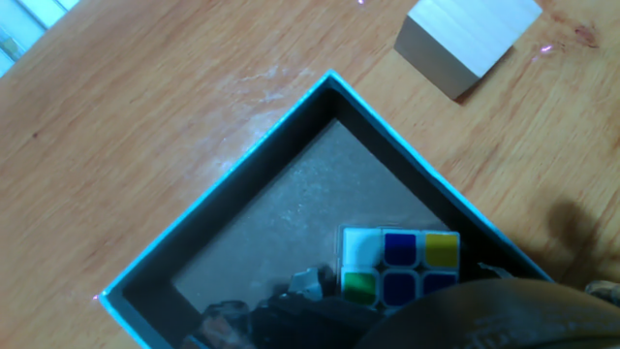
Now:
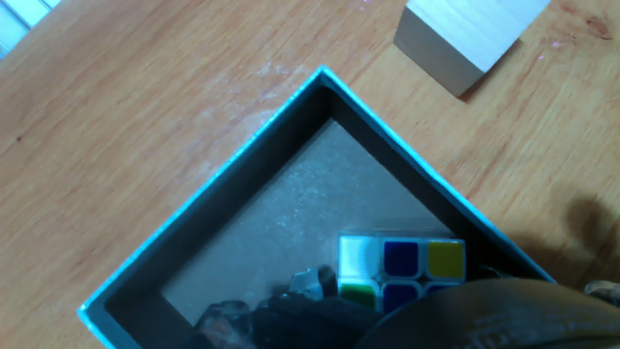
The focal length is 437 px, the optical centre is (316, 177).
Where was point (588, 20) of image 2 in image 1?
[576, 29]
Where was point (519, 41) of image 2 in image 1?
[512, 48]
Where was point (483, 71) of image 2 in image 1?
[479, 76]
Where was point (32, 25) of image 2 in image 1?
[49, 26]
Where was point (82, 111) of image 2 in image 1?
[97, 108]
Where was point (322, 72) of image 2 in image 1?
[330, 76]
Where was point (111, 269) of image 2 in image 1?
[124, 259]
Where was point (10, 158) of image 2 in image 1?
[26, 153]
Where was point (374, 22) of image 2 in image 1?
[375, 28]
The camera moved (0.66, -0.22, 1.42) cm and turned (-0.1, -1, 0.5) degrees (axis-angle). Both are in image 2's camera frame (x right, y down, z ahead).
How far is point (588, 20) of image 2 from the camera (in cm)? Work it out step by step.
Match in image 1: (576, 29)
Lens distortion: small
Without the rotation = (576, 29) rotated by (0.1, 1, -0.5) degrees = (585, 24)
Shift in y = 24 - 20 = 4 px, too small to triangulate
Estimated depth: about 25.6 cm
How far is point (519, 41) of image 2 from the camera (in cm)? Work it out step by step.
Match in image 1: (512, 48)
Lens distortion: small
Without the rotation = (512, 48) rotated by (0.1, 1, -0.5) degrees = (520, 44)
Shift in y = 44 - 41 = 3 px, too small to triangulate
Estimated depth: about 25.6 cm
